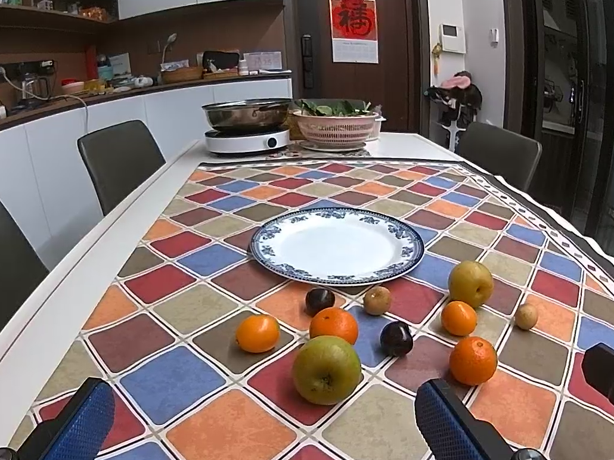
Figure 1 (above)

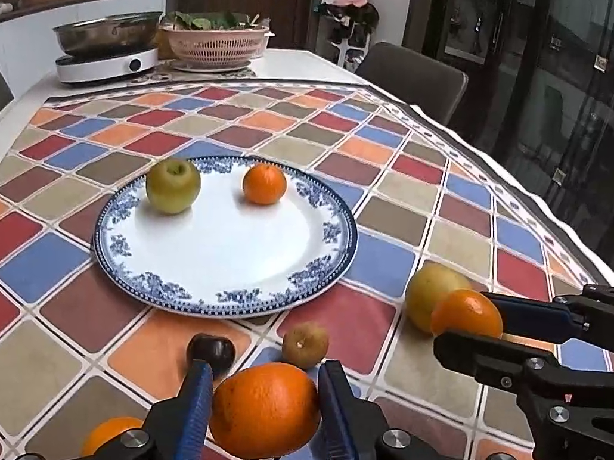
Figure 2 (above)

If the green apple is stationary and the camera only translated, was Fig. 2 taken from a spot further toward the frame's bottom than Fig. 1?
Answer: Yes
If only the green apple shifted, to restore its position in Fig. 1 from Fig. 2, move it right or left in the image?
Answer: Right
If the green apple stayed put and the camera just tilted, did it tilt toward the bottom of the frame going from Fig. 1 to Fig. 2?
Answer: Yes
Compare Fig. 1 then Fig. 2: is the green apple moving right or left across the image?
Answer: Left
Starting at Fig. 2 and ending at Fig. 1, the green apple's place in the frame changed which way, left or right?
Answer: Right
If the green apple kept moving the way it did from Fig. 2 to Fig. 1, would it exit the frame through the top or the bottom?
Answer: The bottom
